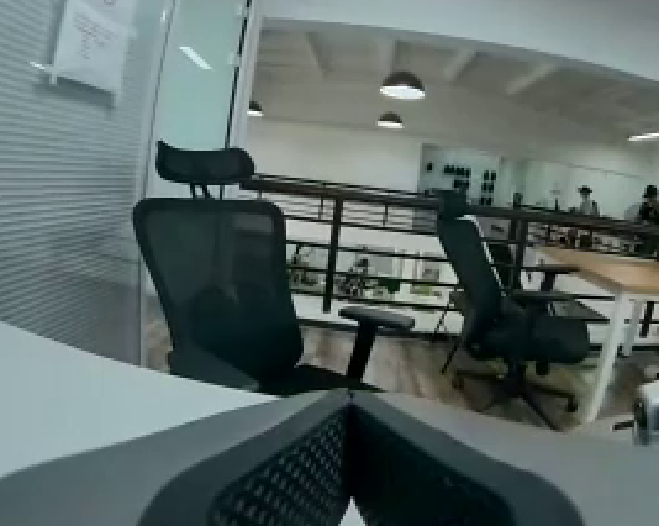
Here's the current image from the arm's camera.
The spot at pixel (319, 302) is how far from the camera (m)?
about 2.90 m
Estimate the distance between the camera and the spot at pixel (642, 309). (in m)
about 2.57 m
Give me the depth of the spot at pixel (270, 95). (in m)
about 3.91 m
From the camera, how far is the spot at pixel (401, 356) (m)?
about 2.43 m
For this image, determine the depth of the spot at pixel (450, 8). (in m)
about 2.11 m
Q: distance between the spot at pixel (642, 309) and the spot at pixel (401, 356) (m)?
about 2.16 m
